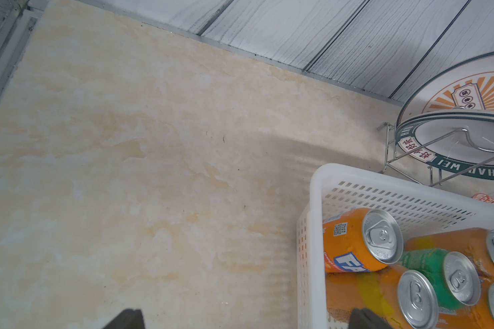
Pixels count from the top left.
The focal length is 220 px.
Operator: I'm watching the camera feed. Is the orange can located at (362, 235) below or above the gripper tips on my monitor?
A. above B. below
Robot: A. above
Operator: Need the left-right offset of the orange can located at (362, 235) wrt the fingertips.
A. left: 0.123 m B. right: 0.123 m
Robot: B. right: 0.123 m
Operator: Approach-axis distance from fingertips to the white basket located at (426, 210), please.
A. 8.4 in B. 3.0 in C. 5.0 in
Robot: A. 8.4 in
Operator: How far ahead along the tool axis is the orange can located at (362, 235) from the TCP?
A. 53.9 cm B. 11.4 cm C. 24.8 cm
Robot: B. 11.4 cm
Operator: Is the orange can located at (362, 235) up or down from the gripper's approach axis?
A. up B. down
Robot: B. down
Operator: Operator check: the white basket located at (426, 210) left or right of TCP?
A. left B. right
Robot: B. right
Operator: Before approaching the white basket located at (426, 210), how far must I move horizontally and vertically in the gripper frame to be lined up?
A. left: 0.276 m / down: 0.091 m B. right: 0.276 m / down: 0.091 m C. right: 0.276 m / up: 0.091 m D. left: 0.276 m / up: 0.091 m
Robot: B. right: 0.276 m / down: 0.091 m
